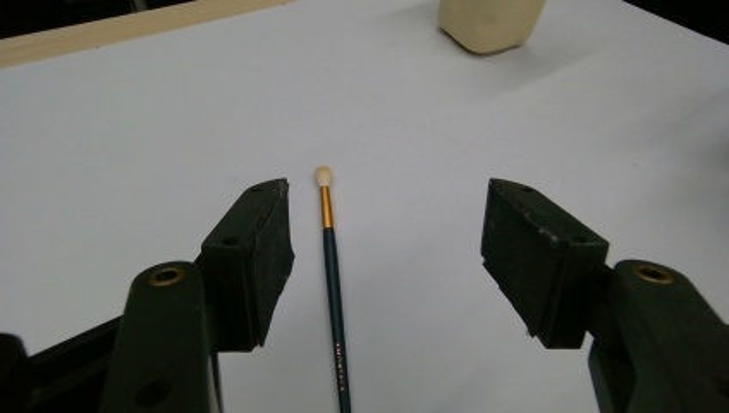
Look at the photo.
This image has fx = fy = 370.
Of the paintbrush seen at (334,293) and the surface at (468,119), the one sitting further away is the surface at (468,119).
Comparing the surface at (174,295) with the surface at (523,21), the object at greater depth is the surface at (523,21).
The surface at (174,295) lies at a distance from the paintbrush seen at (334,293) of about 15.0 cm.
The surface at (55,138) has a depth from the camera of 27.8 cm.
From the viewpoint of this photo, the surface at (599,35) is 42.4 cm away.
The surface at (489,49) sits 37.2 cm from the camera.
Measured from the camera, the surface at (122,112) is 30.1 cm away.
